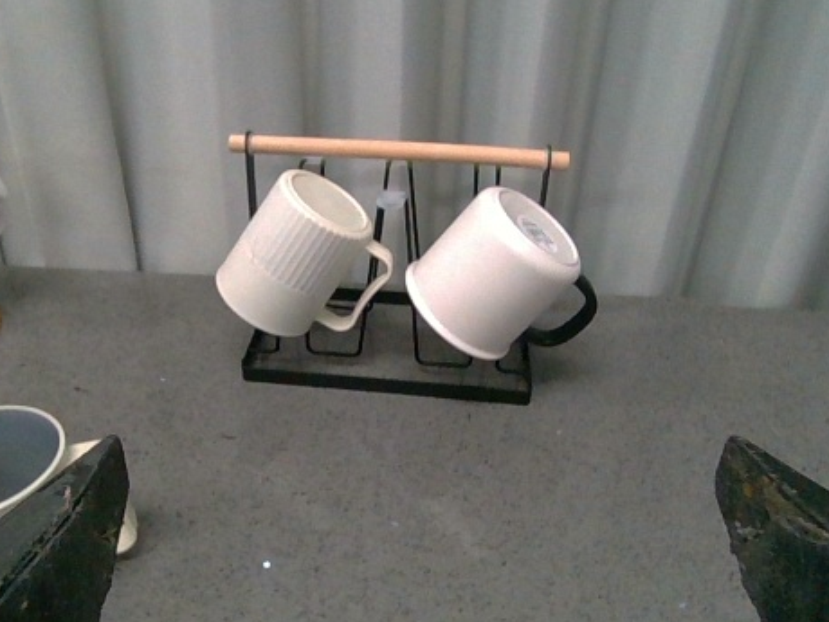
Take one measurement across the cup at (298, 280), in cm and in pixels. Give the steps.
Real size ≈ 11.4 cm
Edges: (265, 331), (353, 199)
Apparent size = √((353 − 265)² + (331 − 199)²) = 159 px
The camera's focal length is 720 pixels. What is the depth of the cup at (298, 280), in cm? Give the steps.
Distance = focal length × real size ÷ apparent size = 720 × 11.4 ÷ 159 = 51.6 cm
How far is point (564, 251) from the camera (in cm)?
47.6
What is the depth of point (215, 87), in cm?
61.1
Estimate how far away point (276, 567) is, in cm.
41.6
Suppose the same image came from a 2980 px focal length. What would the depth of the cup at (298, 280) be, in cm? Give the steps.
Distance = focal length × real size ÷ apparent size = 2980 × 11.4 ÷ 159 = 213.7 cm
